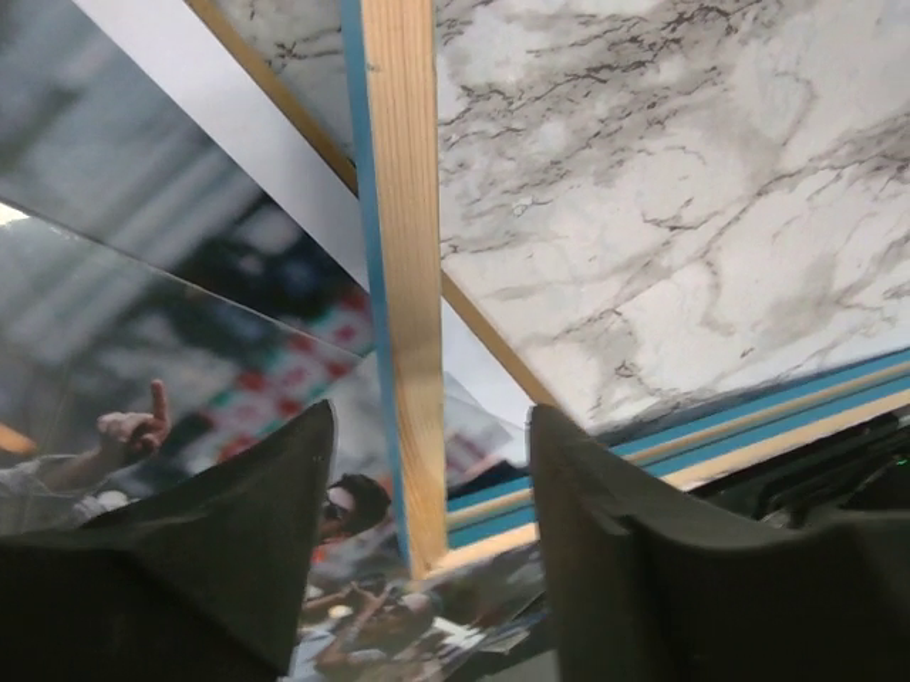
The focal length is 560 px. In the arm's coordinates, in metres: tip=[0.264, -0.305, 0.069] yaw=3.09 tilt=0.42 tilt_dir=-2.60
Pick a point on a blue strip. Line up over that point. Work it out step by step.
Blue strip: pixel (351, 22)
Where the gripper would land: (389, 323)
Gap right in the image ≈ -0.004 m
Gap up in the image ≈ 0.088 m
Image right, in the arm's axes = (cos(yaw), sin(yaw)) = (cos(3.09), sin(3.09)) = (-0.999, 0.052)
Image up, in the arm's axes = (-sin(yaw), cos(yaw)) = (-0.052, -0.999)
Move = gap right × image right + gap up × image up = -0.004 × (-0.999, 0.052) + 0.088 × (-0.052, -0.999) = (-0.001, -0.088) m
Goal = tip + move = (0.264, -0.305) + (-0.001, -0.088) = (0.263, -0.393) m
Length of the move = √((-0.001)² + (-0.088)²) = 0.088 m
Lined up before the move (within 0.02 m)? 0.088 ≥ 0.02, so no
